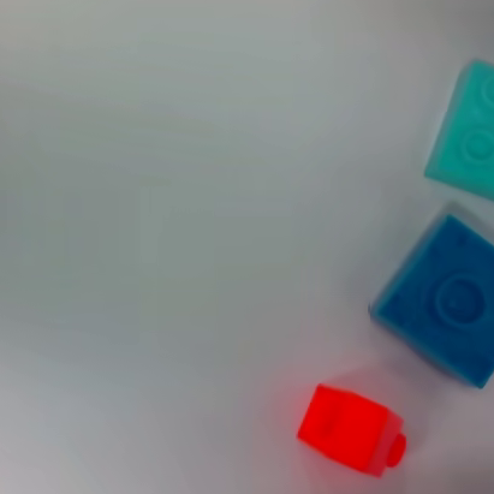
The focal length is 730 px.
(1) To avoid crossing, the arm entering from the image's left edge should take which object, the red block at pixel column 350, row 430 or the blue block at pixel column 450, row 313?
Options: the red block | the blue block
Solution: the red block
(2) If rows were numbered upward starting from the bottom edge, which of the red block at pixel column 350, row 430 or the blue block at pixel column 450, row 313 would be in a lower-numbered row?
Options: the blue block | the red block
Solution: the red block
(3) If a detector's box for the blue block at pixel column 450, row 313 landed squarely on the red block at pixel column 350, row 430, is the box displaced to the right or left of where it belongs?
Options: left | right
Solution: left
